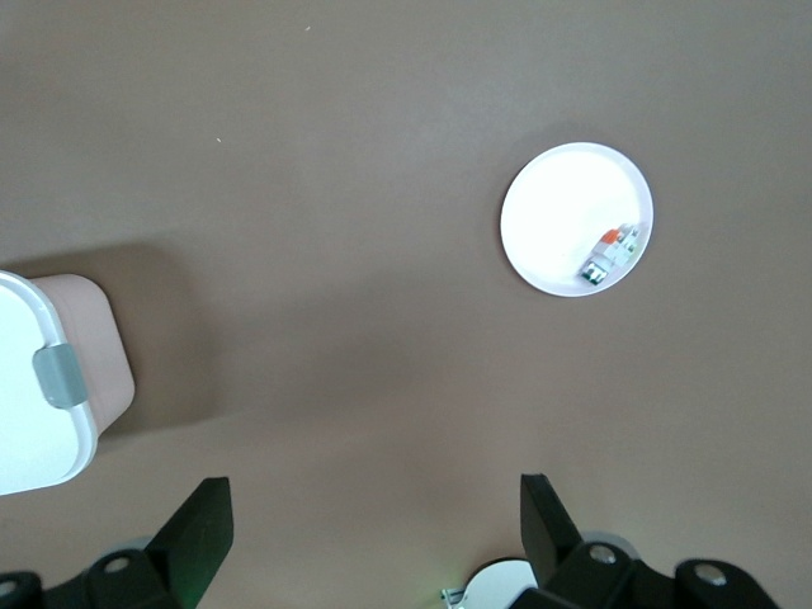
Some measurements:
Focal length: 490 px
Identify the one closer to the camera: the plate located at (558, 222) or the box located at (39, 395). the box
